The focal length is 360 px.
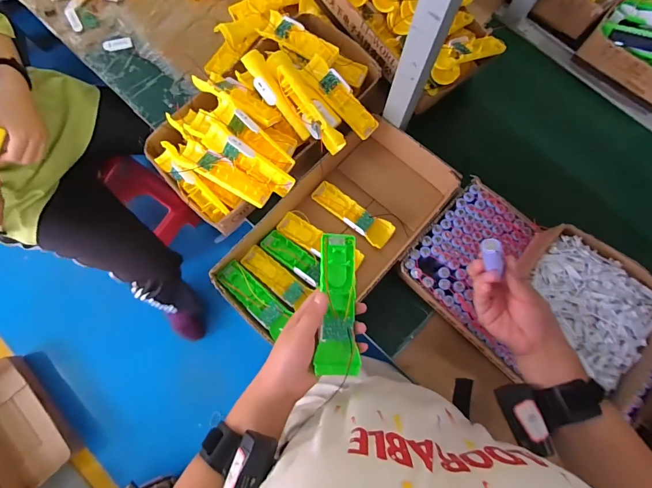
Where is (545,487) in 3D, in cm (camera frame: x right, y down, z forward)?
(14.8, 16.4, 24.1)

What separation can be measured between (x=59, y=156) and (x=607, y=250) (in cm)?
110.3

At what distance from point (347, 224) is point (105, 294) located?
1.25m

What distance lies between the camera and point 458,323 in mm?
568

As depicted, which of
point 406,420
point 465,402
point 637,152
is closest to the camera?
point 406,420

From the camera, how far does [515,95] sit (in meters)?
0.89

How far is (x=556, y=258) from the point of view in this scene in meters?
0.54

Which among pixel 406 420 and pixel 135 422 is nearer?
pixel 406 420

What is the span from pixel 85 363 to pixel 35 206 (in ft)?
2.50

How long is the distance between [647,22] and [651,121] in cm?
19.4

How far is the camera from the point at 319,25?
708 millimetres

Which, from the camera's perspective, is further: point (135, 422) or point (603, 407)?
point (135, 422)

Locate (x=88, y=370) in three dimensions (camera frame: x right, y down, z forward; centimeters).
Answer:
(-86.6, 46.4, 130.7)

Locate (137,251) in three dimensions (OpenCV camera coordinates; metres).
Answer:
(-0.471, 0.019, 0.896)

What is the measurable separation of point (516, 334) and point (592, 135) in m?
0.69

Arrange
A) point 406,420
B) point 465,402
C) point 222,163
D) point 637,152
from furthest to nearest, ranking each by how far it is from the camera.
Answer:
point 637,152 > point 222,163 > point 465,402 > point 406,420

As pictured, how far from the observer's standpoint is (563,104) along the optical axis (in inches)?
33.10

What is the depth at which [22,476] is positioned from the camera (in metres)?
1.16

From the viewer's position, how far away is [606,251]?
53.4cm

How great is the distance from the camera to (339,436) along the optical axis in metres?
0.29

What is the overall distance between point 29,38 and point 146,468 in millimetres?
1866

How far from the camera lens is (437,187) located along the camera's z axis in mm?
681

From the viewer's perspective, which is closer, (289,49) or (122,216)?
(289,49)
